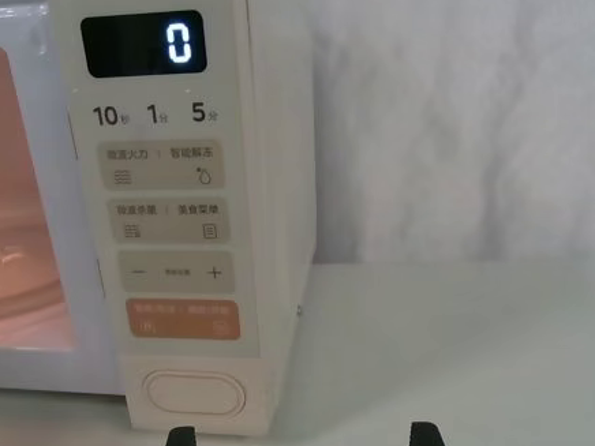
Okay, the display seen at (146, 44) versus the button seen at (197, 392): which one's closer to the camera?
display

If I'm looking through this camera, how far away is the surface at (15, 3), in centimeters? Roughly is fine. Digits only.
22

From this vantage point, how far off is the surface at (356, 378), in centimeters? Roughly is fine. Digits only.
36

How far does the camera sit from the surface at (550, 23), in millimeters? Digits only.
525

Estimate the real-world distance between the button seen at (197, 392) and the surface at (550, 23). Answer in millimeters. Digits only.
471

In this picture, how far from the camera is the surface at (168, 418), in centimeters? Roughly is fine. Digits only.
29

